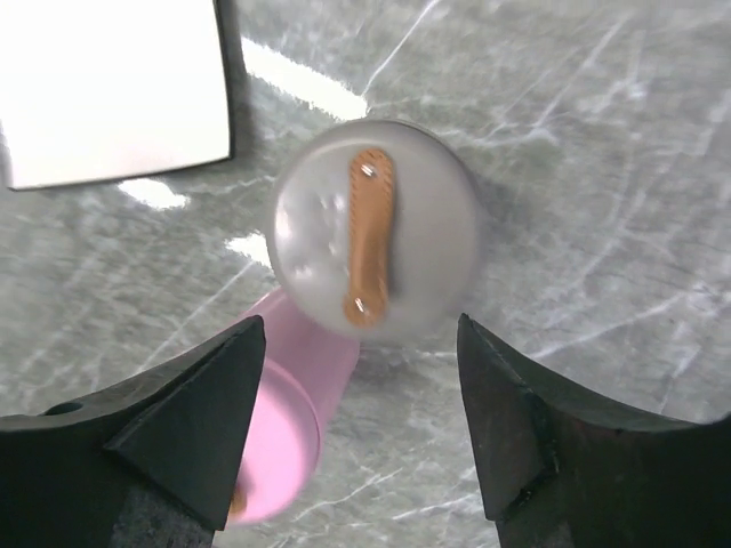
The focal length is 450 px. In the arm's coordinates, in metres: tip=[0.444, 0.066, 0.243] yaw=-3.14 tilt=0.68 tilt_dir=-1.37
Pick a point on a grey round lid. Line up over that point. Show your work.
Grey round lid: at (432, 256)
Spot straight below the gripper: (382, 288)
Error right in the image ≈ 0.021 m
Error up in the image ≈ 0.014 m
Image right, in the arm's axes = (cos(yaw), sin(yaw)) = (cos(-3.14), sin(-3.14)) = (-1.000, -0.002)
Image up, in the arm's axes = (-sin(yaw), cos(yaw)) = (0.002, -1.000)
Move = error right * image right + error up * image up = 0.021 * (-1.000, -0.002) + 0.014 * (0.002, -1.000) = (-0.021, -0.014) m
New position = tip + move = (0.444, 0.066) + (-0.021, -0.014) = (0.423, 0.052) m
Distance to move = sqrt((-0.021)^2 + (-0.014)^2) = 0.025 m
Lined up before the move (within 0.02 m)? 0.025 >= 0.02, so no
